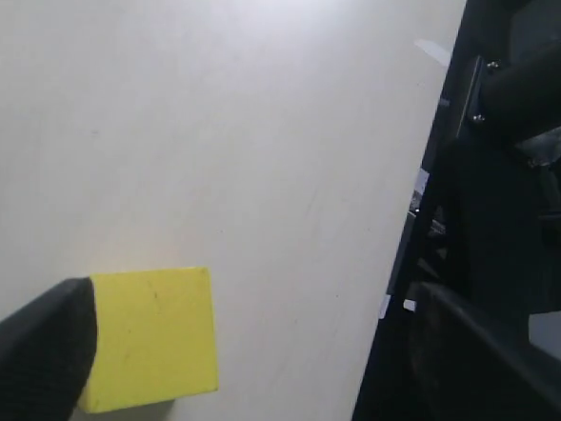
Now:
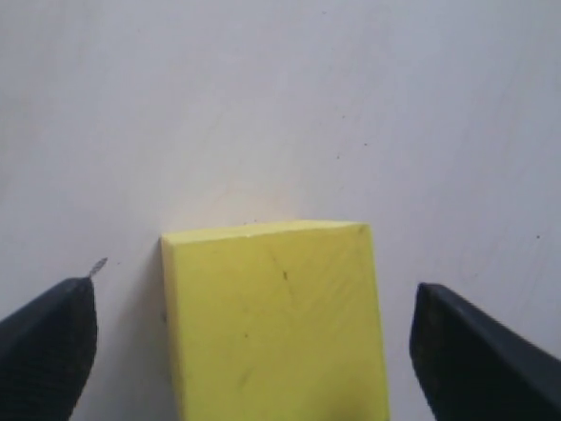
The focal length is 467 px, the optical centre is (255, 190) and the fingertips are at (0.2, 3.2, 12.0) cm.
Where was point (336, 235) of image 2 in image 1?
[188, 273]
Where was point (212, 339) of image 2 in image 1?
[109, 331]
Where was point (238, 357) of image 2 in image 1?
[124, 343]
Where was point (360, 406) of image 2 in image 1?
[199, 376]
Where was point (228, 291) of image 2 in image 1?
[120, 303]
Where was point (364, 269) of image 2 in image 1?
[204, 293]
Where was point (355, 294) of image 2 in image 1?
[198, 308]
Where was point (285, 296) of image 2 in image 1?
[155, 307]
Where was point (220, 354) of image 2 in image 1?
[113, 341]
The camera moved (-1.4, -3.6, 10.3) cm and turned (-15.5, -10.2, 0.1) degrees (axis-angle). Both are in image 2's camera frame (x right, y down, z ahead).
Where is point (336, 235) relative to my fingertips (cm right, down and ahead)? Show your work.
Match in image 1: (188, 273)
Lens distortion: small
With the camera's turn undone = (188, 273) rotated by (15.5, 10.2, -0.1) degrees = (272, 145)
Disparity in y = 145 - 235 = -90 px
Pixels from centre = 145 - 190 = -45 px
Depth = (focal length * move down - pixels from centre * move ahead) / disparity = (467 * (-3.6) - (-45) * 10.3) / (-90) = (-1681.2 - (-463.5)) / (-90) = -1217.7 / (-90) = 13.5 cm
Right of the camera = (x - centre x) * depth / focal length = (336 - 255) * 13.5 / 467 = 2.3 cm
Down from the camera = (y - centre y) * depth / focal length = (235 - 190) * 13.5 / 467 = 1.3 cm
From the fingertips = (right, down, depth) - fingertips = (2.3, 1.3, 13.5) - (0.2, 3.2, 12.0) = (2.1, -1.9, 1.5) cm
Between the fingers? no
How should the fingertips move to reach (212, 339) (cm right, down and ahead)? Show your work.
Match in image 1: (109, 331)
Lens distortion: small
With the camera's turn undone = (109, 331) rotated by (15.5, 10.2, -0.1) degrees = (201, 198)
Disparity in y = 198 - 339 = -141 px
Pixels from centre = 198 - 190 = 8 px
Depth = (focal length * move down - pixels from centre * move ahead) / disparity = (467 * (-3.6) - 8 * 10.3) / (-141) = (-1681.2 - 82.4) / (-141) = -1763.6 / (-141) = 12.5 cm
Right of the camera = (x - centre x) * depth / focal length = (212 - 255) * 12.5 / 467 = -1.2 cm
Down from the camera = (y - centre y) * depth / focal length = (339 - 190) * 12.5 / 467 = 4.0 cm
From the fingertips = (right, down, depth) - fingertips = (-1.2, 4.0, 12.5) - (0.2, 3.2, 12.0) = (-1.4, 0.8, 0.5) cm
Between the fingers? yes
